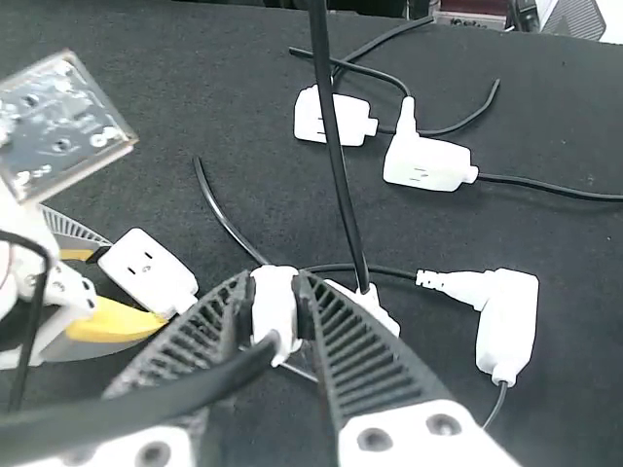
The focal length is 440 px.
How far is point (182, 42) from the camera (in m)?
0.344
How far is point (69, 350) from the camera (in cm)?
18.2
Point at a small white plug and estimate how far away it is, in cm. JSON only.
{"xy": [141, 267], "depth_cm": 22.8}
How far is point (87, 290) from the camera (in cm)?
18.1
